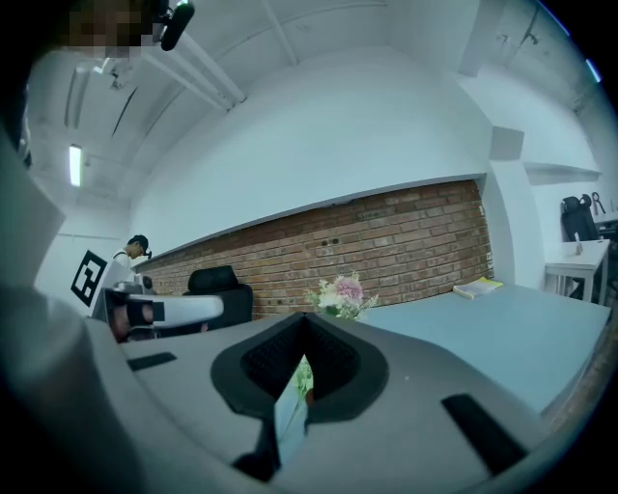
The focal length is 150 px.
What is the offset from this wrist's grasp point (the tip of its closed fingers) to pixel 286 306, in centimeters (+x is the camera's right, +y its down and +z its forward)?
(-14.2, 40.2, 87.5)

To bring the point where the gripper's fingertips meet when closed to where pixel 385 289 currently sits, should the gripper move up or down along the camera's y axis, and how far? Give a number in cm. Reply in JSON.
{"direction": "down", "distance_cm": 23.4}

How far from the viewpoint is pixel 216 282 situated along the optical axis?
930mm

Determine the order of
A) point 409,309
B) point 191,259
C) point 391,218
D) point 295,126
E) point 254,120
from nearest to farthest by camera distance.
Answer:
point 409,309
point 391,218
point 295,126
point 254,120
point 191,259

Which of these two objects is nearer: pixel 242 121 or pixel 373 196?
pixel 373 196

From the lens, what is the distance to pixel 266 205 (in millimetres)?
912

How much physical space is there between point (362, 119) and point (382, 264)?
93.8cm

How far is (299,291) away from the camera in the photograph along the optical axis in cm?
95.8

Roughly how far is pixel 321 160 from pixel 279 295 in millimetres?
943

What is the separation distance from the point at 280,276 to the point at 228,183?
0.837 m

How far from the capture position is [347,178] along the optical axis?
2.504 feet

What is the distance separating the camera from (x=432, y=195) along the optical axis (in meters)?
0.726

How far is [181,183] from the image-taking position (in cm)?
131.5

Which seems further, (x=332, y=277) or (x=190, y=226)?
(x=190, y=226)

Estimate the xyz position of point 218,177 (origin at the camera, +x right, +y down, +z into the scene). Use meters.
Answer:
(-0.765, -0.566, 1.086)

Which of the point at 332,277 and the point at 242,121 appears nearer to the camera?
the point at 332,277

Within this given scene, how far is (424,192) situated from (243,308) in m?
1.416

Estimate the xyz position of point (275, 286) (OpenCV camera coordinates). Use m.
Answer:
(-0.228, 0.316, 1.016)

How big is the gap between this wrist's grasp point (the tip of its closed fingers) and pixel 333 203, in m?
0.817

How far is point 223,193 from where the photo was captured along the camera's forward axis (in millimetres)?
1048

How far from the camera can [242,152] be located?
101.7 cm

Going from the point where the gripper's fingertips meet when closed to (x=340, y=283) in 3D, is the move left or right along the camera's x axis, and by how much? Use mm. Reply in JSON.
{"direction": "right", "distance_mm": 96}

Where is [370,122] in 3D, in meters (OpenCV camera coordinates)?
(0.399, -0.764, 0.726)

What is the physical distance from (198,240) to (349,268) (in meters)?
1.300

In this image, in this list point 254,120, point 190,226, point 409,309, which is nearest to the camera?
point 409,309

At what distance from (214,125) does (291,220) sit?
149.1 cm

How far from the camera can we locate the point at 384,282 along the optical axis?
79.9cm
